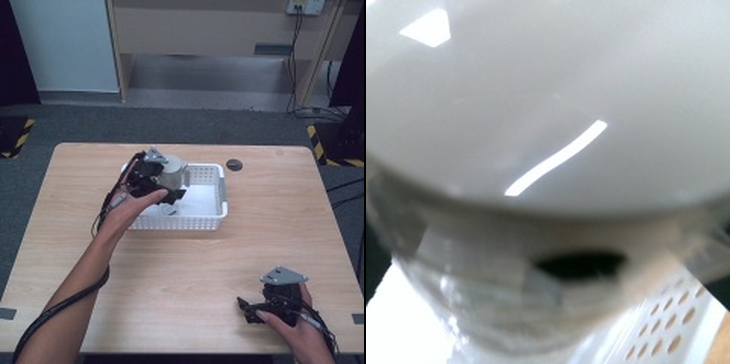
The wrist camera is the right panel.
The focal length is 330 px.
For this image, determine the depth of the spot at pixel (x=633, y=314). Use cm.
19.9 cm
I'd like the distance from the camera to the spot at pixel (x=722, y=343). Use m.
0.202 m
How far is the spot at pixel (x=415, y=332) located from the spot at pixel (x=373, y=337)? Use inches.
0.9 in
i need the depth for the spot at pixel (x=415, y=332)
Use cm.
17.5 cm
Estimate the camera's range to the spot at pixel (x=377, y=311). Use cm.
17.7 cm
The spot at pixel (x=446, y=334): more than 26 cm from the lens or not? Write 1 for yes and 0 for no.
0
